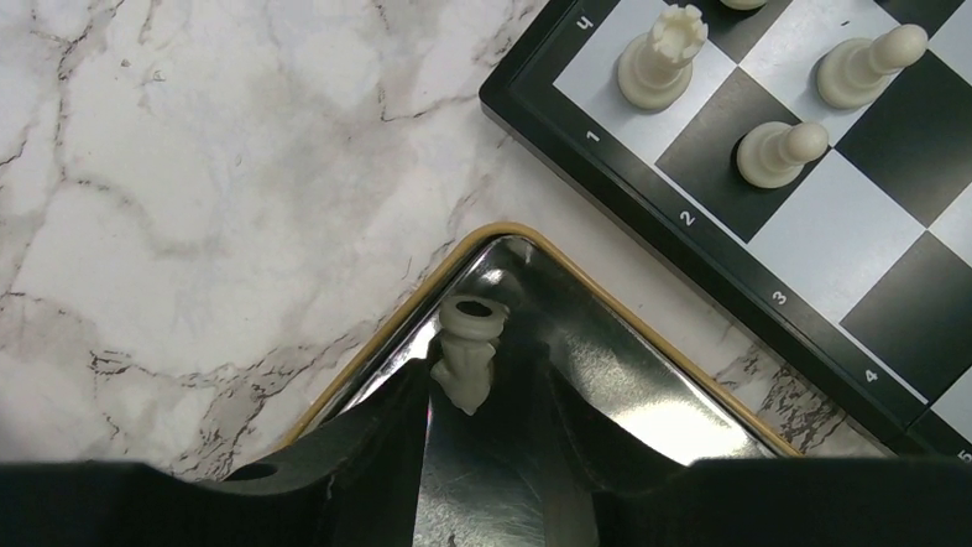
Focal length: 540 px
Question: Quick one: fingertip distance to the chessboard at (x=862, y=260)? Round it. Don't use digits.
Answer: ten centimetres

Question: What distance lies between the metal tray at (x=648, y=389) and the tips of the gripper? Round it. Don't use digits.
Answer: five centimetres

